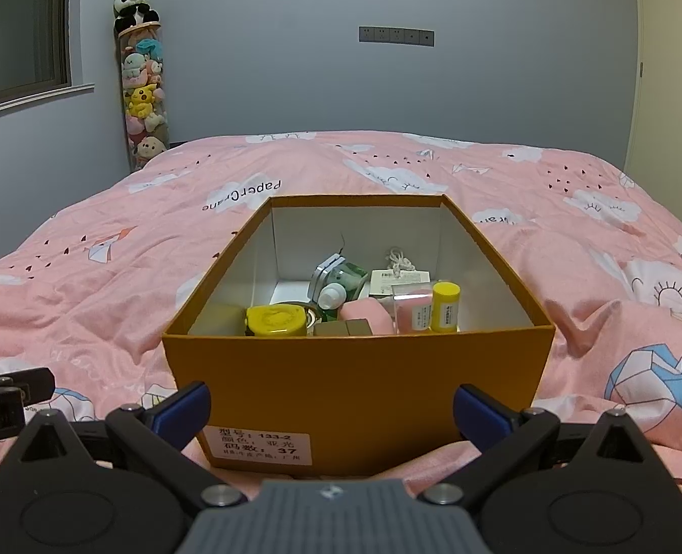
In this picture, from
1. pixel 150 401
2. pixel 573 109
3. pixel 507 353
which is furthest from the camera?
pixel 573 109

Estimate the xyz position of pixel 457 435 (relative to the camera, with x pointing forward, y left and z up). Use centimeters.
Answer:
(20.5, -7.0, -9.4)

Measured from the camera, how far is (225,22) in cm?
177.8

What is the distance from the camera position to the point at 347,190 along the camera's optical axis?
705mm

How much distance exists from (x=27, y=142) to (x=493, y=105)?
245.3cm

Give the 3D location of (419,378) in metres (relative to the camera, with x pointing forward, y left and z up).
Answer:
(0.187, -0.041, -0.051)

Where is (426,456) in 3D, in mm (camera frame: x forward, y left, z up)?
(192, -49, -100)

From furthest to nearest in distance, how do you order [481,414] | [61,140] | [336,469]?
[61,140]
[336,469]
[481,414]

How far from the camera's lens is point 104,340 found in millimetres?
385

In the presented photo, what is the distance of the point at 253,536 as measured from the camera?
1.69 inches

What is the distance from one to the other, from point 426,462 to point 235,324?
193 millimetres

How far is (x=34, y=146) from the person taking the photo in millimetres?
1220

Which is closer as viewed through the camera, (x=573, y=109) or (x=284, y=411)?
(x=284, y=411)

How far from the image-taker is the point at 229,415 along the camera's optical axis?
7.97 inches

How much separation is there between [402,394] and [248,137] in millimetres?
1355

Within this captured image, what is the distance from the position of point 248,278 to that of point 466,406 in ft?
0.91

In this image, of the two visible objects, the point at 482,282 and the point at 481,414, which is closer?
the point at 481,414

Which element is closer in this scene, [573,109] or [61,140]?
[61,140]

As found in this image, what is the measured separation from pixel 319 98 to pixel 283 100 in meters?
0.21

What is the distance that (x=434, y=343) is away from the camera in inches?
7.01

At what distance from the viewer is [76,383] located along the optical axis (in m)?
0.30

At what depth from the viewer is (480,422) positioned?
106mm

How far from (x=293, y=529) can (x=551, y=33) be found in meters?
2.58
